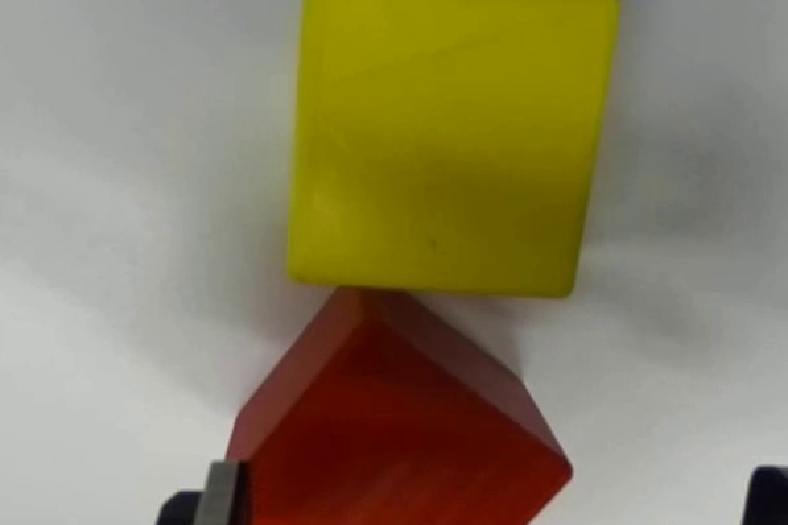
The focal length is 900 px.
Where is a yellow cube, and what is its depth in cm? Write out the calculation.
Pixel: (456, 66)
Opposite edges: (296, 125), (597, 144)
Span in the image = √((597 − 296)² + (144 − 125)²) = 302 px
Physical span ≈ 4.9 cm
Distance from the camera = focal length × physical span / span in the image = 900 × 4.9 / 302 = 14.6 cm
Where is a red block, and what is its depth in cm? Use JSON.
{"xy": [391, 438], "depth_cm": 16.7}
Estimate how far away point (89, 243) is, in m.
0.20
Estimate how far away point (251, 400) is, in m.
0.21
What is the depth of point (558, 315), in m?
0.21
